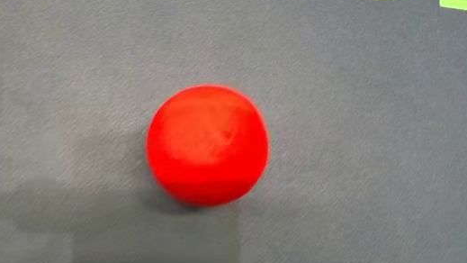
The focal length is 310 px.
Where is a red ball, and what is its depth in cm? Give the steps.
Position in the image: (206, 144)
Edges: (147, 145), (267, 145)
Size in pixels = 267 - 147 = 120 px
Actual size: about 3.3 cm
Depth = focal length * actual size / size in pixels = 310 * 3.3 / 120 = 8.5 cm
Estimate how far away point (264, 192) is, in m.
0.109
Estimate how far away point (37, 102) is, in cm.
10.2
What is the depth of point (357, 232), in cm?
11.1
